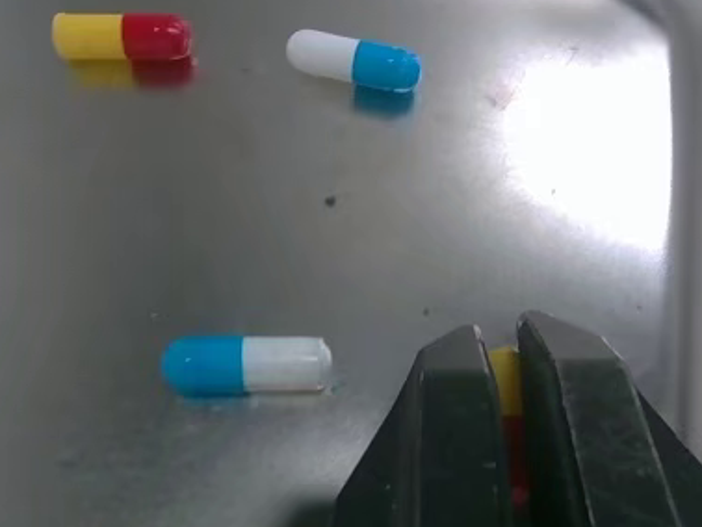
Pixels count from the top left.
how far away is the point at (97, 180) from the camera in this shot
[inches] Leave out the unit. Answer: 4.6
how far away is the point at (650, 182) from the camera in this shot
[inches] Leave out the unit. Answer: 4.6
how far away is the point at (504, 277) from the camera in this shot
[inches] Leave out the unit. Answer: 4.3
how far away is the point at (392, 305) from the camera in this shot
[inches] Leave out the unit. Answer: 4.2
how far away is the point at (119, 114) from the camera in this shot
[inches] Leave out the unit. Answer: 4.9
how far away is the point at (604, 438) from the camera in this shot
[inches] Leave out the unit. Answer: 2.6
